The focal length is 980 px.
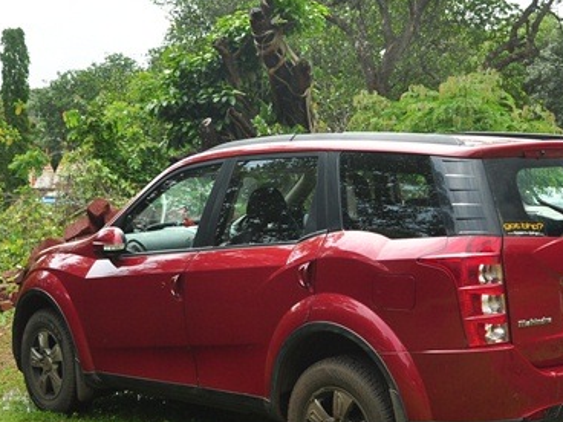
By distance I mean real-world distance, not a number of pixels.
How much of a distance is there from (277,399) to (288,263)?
0.68 metres

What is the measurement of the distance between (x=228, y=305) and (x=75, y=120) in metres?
11.7

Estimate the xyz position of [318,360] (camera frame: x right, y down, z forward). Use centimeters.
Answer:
(18, 72, 475)

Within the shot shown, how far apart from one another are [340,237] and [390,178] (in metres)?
0.37

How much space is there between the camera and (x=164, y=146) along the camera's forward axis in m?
15.4

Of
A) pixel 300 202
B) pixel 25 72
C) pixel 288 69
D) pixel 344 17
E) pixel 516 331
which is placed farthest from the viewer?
pixel 25 72

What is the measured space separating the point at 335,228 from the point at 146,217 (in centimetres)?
162

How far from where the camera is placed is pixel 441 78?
30.8m

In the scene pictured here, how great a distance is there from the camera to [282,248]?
4.89 m

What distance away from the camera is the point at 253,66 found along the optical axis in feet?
45.2

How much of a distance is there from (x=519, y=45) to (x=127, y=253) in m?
25.8

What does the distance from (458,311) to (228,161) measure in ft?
6.03

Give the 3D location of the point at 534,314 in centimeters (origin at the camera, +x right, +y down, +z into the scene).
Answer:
(109, 44, 422)

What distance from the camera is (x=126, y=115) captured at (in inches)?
647

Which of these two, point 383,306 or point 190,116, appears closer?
point 383,306

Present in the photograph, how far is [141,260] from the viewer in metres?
5.67

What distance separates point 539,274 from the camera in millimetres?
4234

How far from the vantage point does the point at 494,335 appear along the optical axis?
13.5 ft

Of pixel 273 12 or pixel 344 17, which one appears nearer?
pixel 273 12

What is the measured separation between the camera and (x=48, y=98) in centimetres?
6447

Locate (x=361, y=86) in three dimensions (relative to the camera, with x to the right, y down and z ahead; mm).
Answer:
(2510, -3895, 30688)

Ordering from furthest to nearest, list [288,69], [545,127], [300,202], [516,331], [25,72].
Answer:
1. [25,72]
2. [545,127]
3. [288,69]
4. [300,202]
5. [516,331]

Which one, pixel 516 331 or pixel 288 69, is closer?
pixel 516 331
